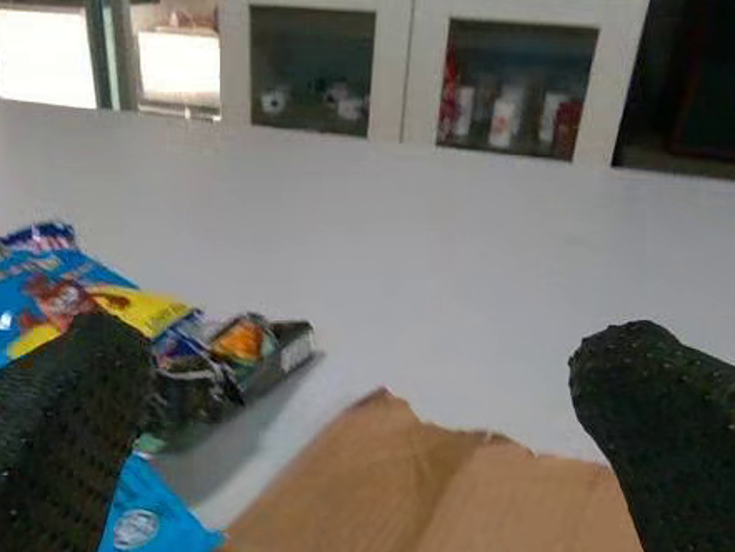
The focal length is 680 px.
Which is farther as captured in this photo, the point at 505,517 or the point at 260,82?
the point at 260,82

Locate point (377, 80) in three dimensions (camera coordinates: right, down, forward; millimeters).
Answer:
(14, -315, 1098)

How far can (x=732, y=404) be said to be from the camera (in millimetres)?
75

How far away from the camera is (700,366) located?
8.3 cm

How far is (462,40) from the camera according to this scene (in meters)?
1.052

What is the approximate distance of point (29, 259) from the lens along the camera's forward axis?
1.098 feet

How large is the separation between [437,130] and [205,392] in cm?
92.1

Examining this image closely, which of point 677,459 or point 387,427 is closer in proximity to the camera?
point 677,459

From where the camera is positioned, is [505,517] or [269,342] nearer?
[505,517]

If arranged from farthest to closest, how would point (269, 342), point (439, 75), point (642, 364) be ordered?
point (439, 75) → point (269, 342) → point (642, 364)

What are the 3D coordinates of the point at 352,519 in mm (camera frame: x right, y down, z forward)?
(-5, 76, 209)

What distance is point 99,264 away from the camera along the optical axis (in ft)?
1.166

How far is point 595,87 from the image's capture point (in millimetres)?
1018

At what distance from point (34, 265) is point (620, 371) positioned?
31.1 cm

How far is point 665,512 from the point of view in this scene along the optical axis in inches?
3.31

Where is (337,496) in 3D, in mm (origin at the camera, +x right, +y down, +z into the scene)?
(-10, 72, 219)

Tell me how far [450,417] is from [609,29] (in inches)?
34.29

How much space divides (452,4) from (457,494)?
95.1 cm

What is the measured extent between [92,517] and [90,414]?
12mm

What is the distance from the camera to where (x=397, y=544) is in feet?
0.645

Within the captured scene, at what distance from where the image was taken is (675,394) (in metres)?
0.082

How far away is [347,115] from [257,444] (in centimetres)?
95.8

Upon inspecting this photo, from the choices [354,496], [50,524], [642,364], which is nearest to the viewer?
[50,524]
